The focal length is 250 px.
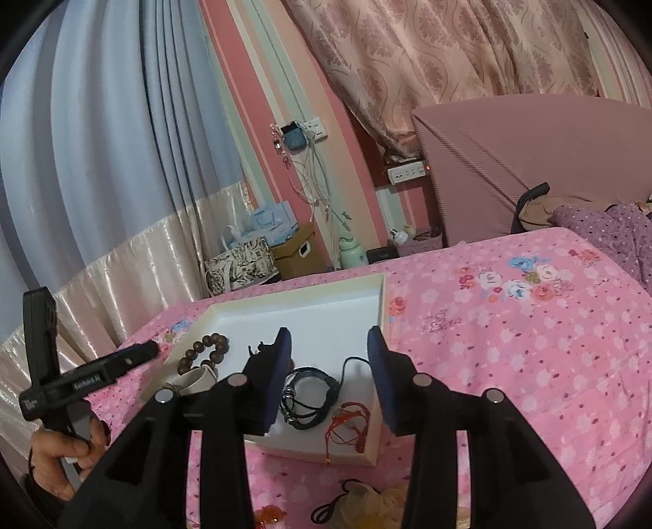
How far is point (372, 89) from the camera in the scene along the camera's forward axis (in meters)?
0.760

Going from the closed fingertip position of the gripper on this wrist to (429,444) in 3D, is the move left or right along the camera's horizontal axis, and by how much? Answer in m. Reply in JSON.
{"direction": "right", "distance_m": 0.026}

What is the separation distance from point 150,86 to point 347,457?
3.332ft

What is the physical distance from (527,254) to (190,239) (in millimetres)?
851

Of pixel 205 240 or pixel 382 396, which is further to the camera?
pixel 205 240

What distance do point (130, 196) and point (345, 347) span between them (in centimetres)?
71.8

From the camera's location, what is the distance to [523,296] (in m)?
0.218

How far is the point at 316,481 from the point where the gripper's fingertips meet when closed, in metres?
0.136

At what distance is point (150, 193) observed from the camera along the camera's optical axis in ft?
1.903

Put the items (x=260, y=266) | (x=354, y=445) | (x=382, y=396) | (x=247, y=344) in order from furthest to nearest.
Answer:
1. (x=260, y=266)
2. (x=247, y=344)
3. (x=354, y=445)
4. (x=382, y=396)

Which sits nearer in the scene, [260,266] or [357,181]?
[260,266]

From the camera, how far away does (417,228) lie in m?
1.005

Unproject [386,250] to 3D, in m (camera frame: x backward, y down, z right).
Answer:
(-1.065, -0.072, 0.259)

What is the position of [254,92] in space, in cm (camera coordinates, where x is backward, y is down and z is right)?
(-87.1, -76.4, -31.5)

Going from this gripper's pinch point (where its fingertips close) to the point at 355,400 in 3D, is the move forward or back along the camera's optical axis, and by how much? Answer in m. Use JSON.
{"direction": "forward", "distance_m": 0.082}

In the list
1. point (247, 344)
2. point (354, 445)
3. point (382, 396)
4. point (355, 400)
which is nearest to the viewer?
point (382, 396)

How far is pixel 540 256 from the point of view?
0.261 metres

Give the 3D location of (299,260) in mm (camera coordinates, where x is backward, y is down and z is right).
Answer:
(-974, -26, -106)

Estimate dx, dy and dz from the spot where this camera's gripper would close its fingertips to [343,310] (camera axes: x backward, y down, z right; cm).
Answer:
(-21.7, 2.4, 2.2)

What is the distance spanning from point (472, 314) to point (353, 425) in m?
0.165

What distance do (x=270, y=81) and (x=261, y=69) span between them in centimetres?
8.3

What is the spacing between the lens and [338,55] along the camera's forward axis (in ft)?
2.153

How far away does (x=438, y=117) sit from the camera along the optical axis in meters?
0.716

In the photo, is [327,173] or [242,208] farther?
[242,208]

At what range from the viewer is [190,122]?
0.755 m

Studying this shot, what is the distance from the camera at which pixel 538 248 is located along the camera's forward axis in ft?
0.905

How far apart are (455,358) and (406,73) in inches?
37.28
